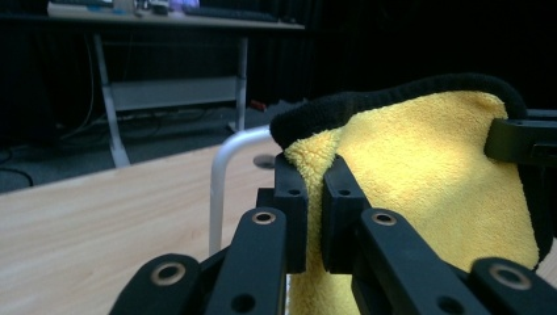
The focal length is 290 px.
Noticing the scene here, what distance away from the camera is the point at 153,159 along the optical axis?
1.549 meters

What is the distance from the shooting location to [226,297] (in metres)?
0.048

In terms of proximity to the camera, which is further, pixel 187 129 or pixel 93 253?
pixel 187 129

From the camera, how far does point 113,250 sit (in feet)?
0.991

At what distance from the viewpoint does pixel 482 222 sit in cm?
15.9

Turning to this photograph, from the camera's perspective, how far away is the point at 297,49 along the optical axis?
234.7 centimetres

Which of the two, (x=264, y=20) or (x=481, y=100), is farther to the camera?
(x=264, y=20)

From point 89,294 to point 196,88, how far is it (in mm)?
1529

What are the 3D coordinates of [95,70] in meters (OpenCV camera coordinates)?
(-1.027, -0.491, 1.583)

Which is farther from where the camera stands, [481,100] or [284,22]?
[284,22]

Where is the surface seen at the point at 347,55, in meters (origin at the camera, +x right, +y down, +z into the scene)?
(0.327, -0.488, 1.358)

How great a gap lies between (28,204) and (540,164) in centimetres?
48.5

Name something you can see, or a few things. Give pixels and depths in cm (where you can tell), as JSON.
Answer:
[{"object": "yellow towel", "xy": [426, 177], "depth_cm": 13.8}, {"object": "white rail", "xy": [217, 181]}]

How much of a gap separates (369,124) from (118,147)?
1641 mm

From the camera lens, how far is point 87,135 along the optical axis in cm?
167.8

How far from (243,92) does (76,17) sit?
3.374 ft

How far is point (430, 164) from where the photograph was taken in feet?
0.491

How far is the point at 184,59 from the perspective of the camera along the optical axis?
184.3 cm
